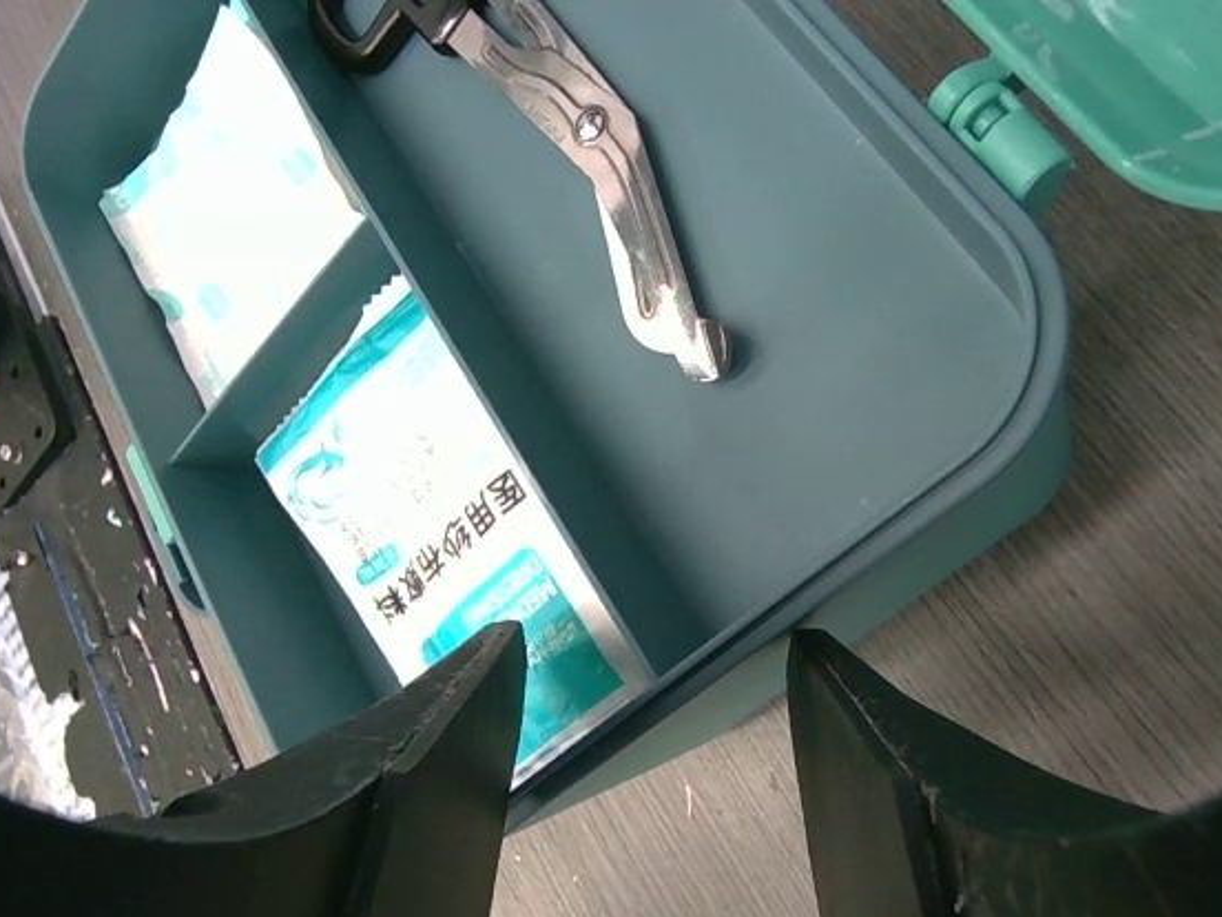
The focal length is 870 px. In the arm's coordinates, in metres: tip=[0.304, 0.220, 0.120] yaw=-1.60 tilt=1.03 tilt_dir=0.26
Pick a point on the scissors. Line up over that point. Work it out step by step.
Scissors: at (543, 71)
Where the gripper would land: (655, 645)
Gap right in the image ≈ -0.023 m
Gap up in the image ≈ 0.110 m
Image right, in the arm's axes = (cos(yaw), sin(yaw)) = (cos(-1.60), sin(-1.60)) = (-0.029, -1.000)
Image up, in the arm's axes = (-sin(yaw), cos(yaw)) = (1.000, -0.029)
Move = gap right * image right + gap up * image up = -0.023 * (-0.029, -1.000) + 0.110 * (1.000, -0.029) = (0.111, 0.020) m
Goal = tip + move = (0.304, 0.220) + (0.111, 0.020) = (0.415, 0.240) m
Length of the move = sqrt(0.111^2 + 0.020^2) = 0.113 m
Lined up before the move (within 0.02 m)? 0.113 >= 0.02, so no
